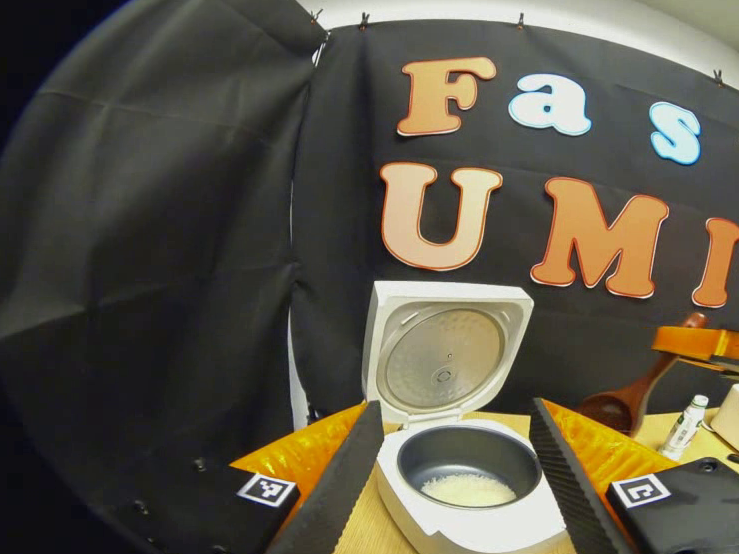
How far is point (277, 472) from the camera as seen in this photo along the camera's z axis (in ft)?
0.293

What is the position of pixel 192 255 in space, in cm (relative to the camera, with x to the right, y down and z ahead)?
(-40.4, -5.1, 63.8)

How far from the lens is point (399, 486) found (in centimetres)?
33.3

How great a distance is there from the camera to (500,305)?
0.374 m

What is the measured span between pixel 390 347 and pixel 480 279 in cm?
50.4

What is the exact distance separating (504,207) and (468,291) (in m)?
0.498

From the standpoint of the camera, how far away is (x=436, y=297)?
334 millimetres

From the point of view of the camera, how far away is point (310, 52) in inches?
35.32

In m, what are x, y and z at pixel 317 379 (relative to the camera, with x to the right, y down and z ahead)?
(-0.189, 0.381, 1.015)

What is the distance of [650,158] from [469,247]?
62.0cm

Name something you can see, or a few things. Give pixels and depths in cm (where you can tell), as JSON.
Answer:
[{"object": "white rice cooker", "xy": [465, 533]}, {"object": "bottle", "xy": [683, 425], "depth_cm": 33.1}, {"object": "wooden spoon", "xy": [624, 398]}]

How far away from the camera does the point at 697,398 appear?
0.330 m

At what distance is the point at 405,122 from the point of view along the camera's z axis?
0.832 metres

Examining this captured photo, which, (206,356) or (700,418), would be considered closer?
(700,418)

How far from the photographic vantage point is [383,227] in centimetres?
86.9

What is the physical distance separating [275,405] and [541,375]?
0.781 meters

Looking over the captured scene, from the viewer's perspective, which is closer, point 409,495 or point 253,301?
point 409,495

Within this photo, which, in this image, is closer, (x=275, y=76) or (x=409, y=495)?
(x=409, y=495)
